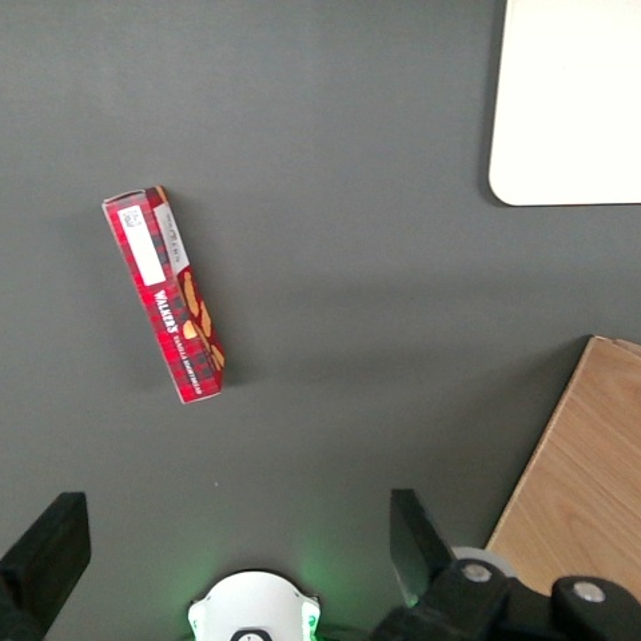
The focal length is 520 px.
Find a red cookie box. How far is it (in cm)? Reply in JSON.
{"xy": [167, 293], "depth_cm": 49.4}
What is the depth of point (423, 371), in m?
0.64
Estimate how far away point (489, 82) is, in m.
0.53
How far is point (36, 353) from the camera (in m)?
0.62
